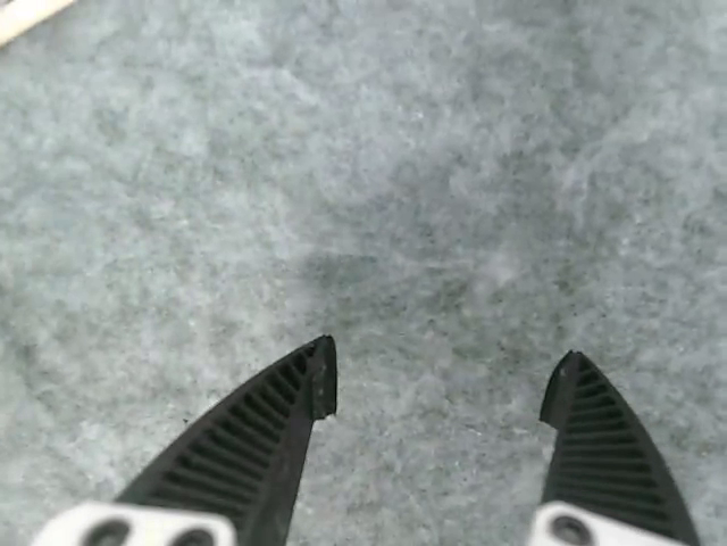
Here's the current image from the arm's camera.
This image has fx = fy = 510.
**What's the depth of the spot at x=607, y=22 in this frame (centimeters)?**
11.5

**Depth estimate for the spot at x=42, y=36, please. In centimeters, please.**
11.7

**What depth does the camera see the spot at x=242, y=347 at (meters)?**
0.128

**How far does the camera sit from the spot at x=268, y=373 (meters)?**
0.105

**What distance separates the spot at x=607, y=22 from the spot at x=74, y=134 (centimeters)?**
12.5

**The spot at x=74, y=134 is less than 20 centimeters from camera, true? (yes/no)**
yes

